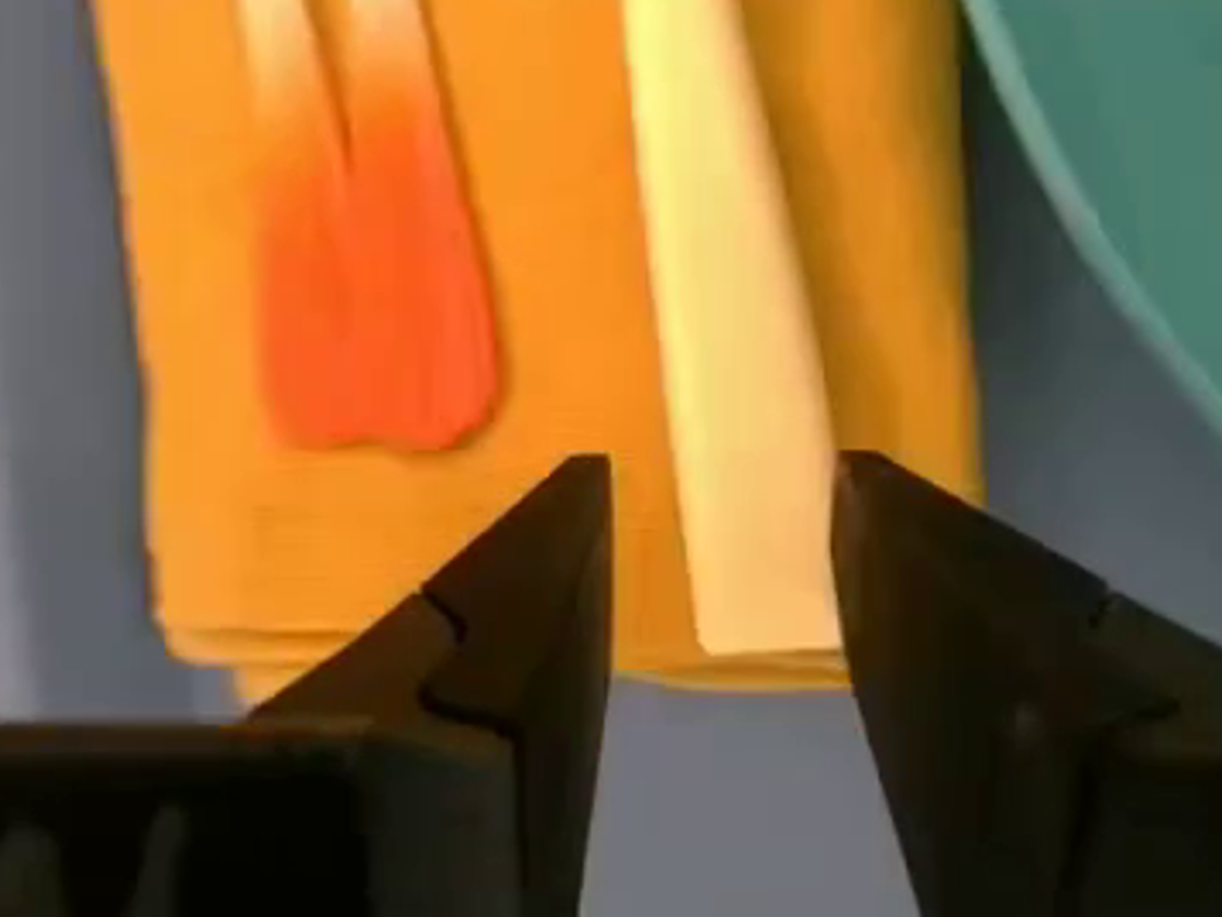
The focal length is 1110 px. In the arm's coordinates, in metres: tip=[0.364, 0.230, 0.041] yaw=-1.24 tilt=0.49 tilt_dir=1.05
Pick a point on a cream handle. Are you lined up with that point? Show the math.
Cream handle: pixel (736, 338)
Going straight down, the gripper lands at: (761, 462)
Gap right in the image ≈ -0.003 m
Gap up in the image ≈ 0.014 m
Image right, in the arm's axes = (cos(yaw), sin(yaw)) = (cos(-1.24), sin(-1.24)) = (0.325, -0.946)
Image up, in the arm's axes = (-sin(yaw), cos(yaw)) = (0.946, 0.325)
Move = gap right × image right + gap up × image up = -0.003 × (0.325, -0.946) + 0.014 × (0.946, 0.325) = (0.012, 0.007) m
New position = tip + move = (0.364, 0.230) + (0.012, 0.007) = (0.376, 0.237) m
Length of the move = √(0.012² + 0.007²) = 0.014 m
Lined up (within 0.02 m)? 0.014 < 0.02, so yes
